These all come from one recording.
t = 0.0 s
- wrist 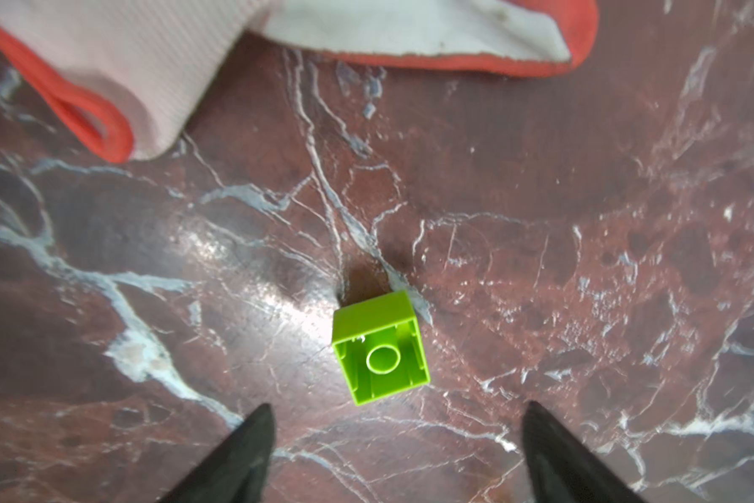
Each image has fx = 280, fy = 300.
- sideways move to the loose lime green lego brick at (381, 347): left 0.7 cm
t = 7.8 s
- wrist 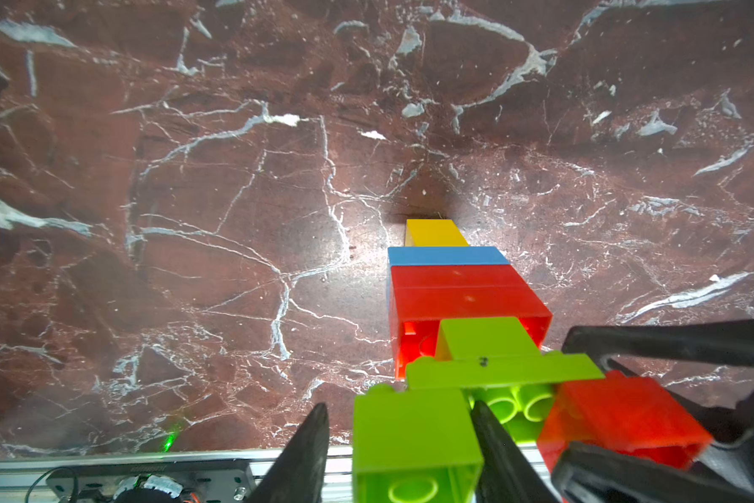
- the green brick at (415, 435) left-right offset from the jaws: right 0.4 cm
